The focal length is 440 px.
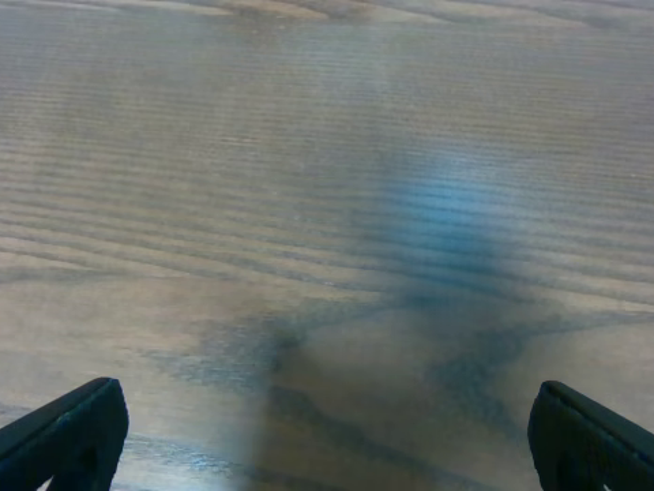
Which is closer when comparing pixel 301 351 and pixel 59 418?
pixel 59 418

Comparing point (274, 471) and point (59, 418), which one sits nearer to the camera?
point (59, 418)

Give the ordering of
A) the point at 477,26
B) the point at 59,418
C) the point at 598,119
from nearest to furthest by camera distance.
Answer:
the point at 59,418, the point at 598,119, the point at 477,26

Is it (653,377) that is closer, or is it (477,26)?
(653,377)

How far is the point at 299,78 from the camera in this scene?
258 millimetres

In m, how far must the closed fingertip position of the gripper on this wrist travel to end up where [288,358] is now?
0.094

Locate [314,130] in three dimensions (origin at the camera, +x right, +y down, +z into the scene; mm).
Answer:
(-7, -63, 241)

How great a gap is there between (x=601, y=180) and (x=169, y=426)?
0.756ft

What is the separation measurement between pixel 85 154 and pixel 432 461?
228 millimetres

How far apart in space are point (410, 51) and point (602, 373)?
0.653 feet

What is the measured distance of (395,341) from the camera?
7.43 inches

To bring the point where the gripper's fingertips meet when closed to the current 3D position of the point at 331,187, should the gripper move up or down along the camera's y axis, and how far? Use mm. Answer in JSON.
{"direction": "up", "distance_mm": 63}

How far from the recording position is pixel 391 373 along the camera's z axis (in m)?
0.183

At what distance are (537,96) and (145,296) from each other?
0.231 metres

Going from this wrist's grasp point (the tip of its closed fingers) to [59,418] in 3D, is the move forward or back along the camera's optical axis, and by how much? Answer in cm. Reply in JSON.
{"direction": "back", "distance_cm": 2.2}

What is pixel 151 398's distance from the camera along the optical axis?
18.2 centimetres

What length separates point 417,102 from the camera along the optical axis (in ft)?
0.809

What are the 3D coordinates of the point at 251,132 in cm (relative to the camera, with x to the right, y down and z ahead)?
(-4.1, -6.1, 24.1)

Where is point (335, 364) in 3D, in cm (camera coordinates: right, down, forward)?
(0.4, 5.0, 18.5)

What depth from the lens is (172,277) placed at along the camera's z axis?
0.673 ft

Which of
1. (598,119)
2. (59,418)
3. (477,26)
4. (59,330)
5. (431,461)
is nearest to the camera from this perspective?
(59,418)

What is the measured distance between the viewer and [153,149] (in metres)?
0.238

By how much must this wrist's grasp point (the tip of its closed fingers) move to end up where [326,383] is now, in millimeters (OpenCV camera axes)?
(1, 23, 87)

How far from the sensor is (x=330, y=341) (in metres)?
0.190

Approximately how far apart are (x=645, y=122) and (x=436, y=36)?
0.410 feet

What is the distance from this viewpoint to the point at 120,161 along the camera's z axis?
23.5 cm

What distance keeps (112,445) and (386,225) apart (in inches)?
5.96
